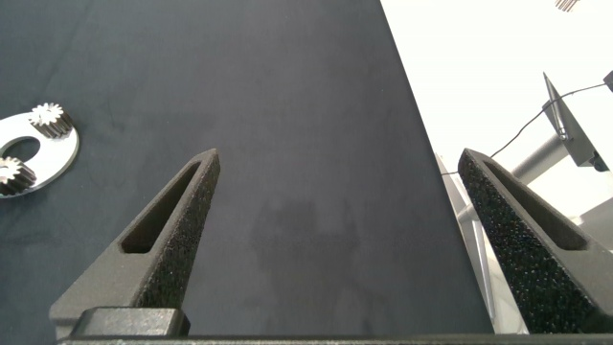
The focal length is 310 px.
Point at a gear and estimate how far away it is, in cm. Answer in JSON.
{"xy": [17, 177], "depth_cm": 37.5}
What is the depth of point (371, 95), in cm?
53.4
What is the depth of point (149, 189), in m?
0.41
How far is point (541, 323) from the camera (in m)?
0.08
